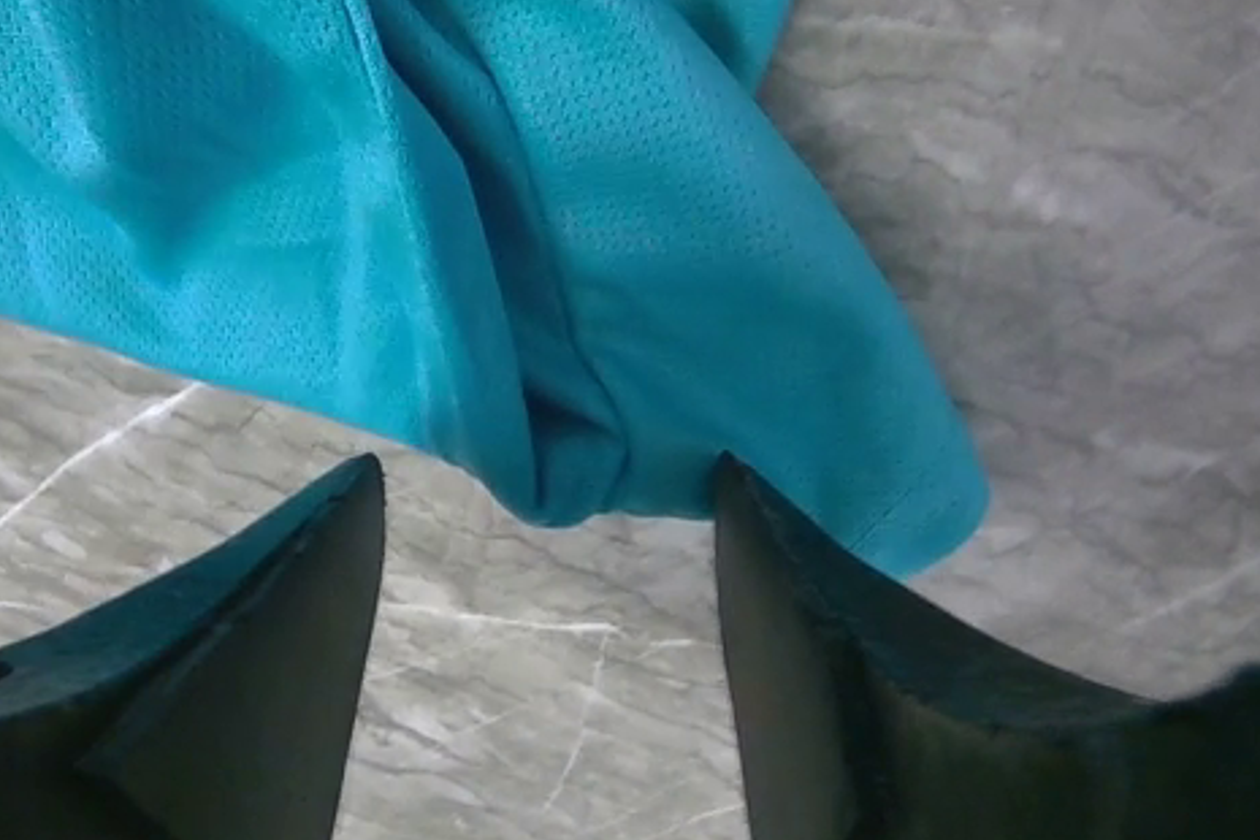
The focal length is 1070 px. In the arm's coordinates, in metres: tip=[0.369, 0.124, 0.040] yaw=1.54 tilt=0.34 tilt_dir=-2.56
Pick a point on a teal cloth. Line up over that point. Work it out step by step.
Teal cloth: at (280, 52)
Where the gripper would land: (544, 484)
Offset right in the picture ≈ -0.034 m
Offset up in the picture ≈ 0.056 m
Picture right, in the arm's axes = (cos(yaw), sin(yaw)) = (cos(1.54), sin(1.54)) = (0.031, 1.000)
Picture up, in the arm's axes = (-sin(yaw), cos(yaw)) = (-1.000, 0.031)
Move = offset right · picture right + offset up · picture up = -0.034 · (0.031, 1.000) + 0.056 · (-1.000, 0.031) = (-0.057, -0.032) m
Goal = tip + move = (0.369, 0.124) + (-0.057, -0.032) = (0.312, 0.092) m
Distance to move = √((-0.057)² + (-0.032)²) = 0.065 m
Lined up already (within 0.02 m)? 0.065 ≥ 0.02, so no
